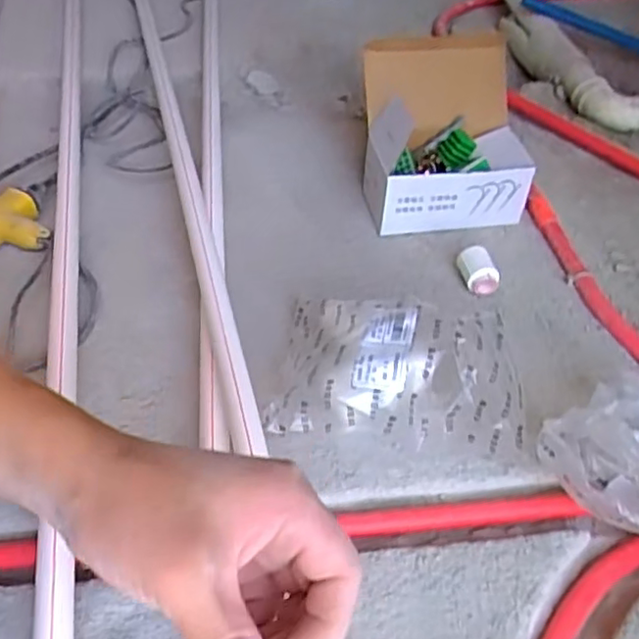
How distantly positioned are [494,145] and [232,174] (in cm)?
34.5

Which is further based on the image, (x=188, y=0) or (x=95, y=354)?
(x=188, y=0)

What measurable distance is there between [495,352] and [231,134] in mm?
587

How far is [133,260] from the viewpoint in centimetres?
72.7

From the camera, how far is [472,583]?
475mm

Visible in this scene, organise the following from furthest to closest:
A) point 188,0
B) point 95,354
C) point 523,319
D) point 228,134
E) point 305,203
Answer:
point 188,0
point 228,134
point 305,203
point 523,319
point 95,354

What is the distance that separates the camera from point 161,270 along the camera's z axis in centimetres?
72.4

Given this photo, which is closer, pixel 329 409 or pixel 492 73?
pixel 329 409

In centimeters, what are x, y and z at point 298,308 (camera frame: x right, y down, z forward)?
(-2.1, -1.1, 64.4)

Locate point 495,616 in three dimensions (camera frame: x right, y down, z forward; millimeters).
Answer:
(126, 213, 460)

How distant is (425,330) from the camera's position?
0.554 meters

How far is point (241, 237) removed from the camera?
0.774 meters

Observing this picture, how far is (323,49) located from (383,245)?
20.00 inches

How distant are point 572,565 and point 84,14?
115.5cm

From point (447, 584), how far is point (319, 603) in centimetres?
24.1

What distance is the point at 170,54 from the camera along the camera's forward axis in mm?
1056

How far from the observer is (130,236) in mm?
751

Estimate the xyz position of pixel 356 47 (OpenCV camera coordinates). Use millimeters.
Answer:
(63, -464, 1095)

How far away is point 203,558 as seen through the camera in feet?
0.773

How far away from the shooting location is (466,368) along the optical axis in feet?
1.715

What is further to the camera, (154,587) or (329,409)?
(329,409)

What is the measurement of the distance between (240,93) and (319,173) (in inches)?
11.01

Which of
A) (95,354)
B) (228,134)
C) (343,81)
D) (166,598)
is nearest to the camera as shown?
(166,598)
